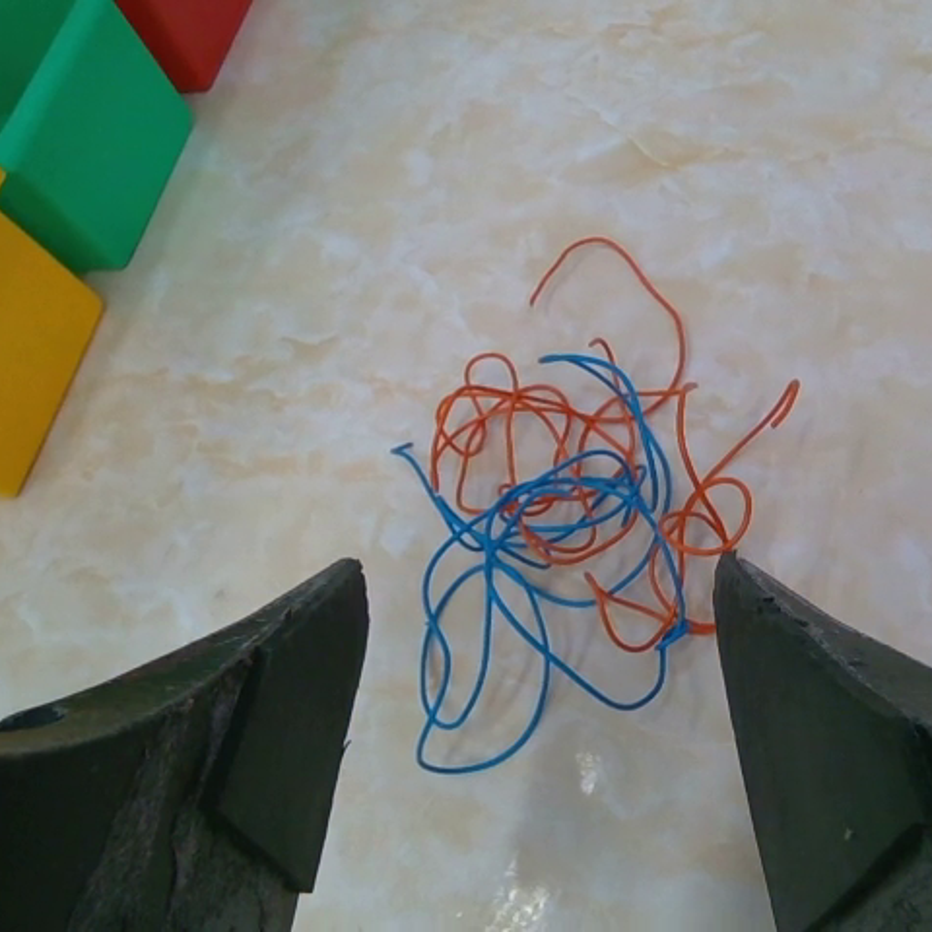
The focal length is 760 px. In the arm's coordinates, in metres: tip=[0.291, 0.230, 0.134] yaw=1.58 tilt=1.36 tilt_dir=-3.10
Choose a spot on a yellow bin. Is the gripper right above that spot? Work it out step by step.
Yellow bin: pixel (20, 319)
Spot straight below the gripper: (600, 696)
Gap right in the image ≈ -0.232 m
Gap up in the image ≈ 0.150 m
Image right, in the arm's axes = (cos(yaw), sin(yaw)) = (cos(1.58), sin(1.58)) = (-0.009, 1.000)
Image up, in the arm's axes = (-sin(yaw), cos(yaw)) = (-1.000, -0.009)
Move = gap right * image right + gap up * image up = -0.232 * (-0.009, 1.000) + 0.150 * (-1.000, -0.009) = (-0.148, -0.233) m
Goal = tip + move = (0.291, 0.230) + (-0.148, -0.233) = (0.143, -0.003) m
Distance to move = sqrt((-0.148)^2 + (-0.233)^2) = 0.276 m
Lined up (within 0.02 m)? 0.276 >= 0.02, so no
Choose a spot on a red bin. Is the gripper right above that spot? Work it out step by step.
Red bin: pixel (187, 33)
Spot straight below the gripper: (600, 696)
Gap right in the image ≈ -0.201 m
Gap up in the image ≈ 0.332 m
Image right, in the arm's axes = (cos(yaw), sin(yaw)) = (cos(1.58), sin(1.58)) = (-0.009, 1.000)
Image up, in the arm's axes = (-sin(yaw), cos(yaw)) = (-1.000, -0.009)
Move = gap right * image right + gap up * image up = -0.201 * (-0.009, 1.000) + 0.332 * (-1.000, -0.009) = (-0.330, -0.204) m
Goal = tip + move = (0.291, 0.230) + (-0.330, -0.204) = (-0.039, 0.026) m
Distance to move = sqrt((-0.330)^2 + (-0.204)^2) = 0.388 m
Lined up (within 0.02 m)? 0.388 >= 0.02, so no
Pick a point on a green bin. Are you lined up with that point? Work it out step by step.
Green bin: pixel (53, 92)
Spot straight below the gripper: (600, 696)
Gap right in the image ≈ -0.212 m
Gap up in the image ≈ 0.233 m
Image right, in the arm's axes = (cos(yaw), sin(yaw)) = (cos(1.58), sin(1.58)) = (-0.009, 1.000)
Image up, in the arm's axes = (-sin(yaw), cos(yaw)) = (-1.000, -0.009)
Move = gap right * image right + gap up * image up = -0.212 * (-0.009, 1.000) + 0.233 * (-1.000, -0.009) = (-0.231, -0.214) m
Goal = tip + move = (0.291, 0.230) + (-0.231, -0.214) = (0.060, 0.016) m
Distance to move = sqrt((-0.231)^2 + (-0.214)^2) = 0.315 m
Lined up (within 0.02 m)? 0.315 >= 0.02, so no
